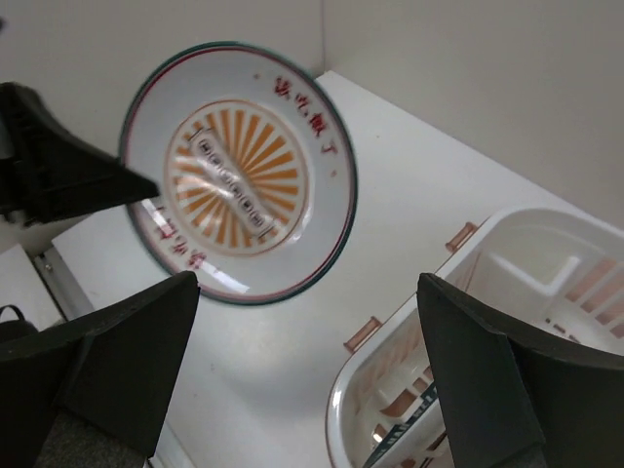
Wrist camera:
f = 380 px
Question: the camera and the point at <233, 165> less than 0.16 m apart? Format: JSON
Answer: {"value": false}

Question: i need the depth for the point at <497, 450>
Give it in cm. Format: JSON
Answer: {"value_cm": 8.1}

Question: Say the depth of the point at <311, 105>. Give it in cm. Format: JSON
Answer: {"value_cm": 28.4}

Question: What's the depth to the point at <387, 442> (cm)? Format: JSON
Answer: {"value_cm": 33.9}

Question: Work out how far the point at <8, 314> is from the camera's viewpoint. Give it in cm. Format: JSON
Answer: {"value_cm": 58.1}

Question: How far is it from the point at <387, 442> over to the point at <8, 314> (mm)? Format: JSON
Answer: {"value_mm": 594}

